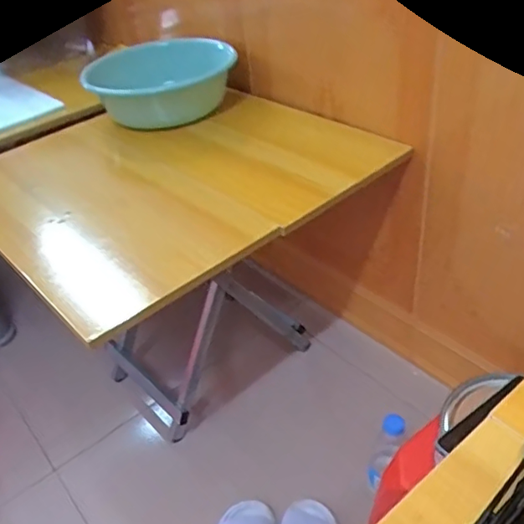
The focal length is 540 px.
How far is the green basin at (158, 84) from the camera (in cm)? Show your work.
Endpoints: (80, 82), (237, 62)
Physical span ≈ 35.7 cm
Apparent span = √((237 - 80)² + (82 - 62)²) = 158 px
Depth = focal length · physical span / apparent span = 540 · 35.7 / 158 = 122.0 cm
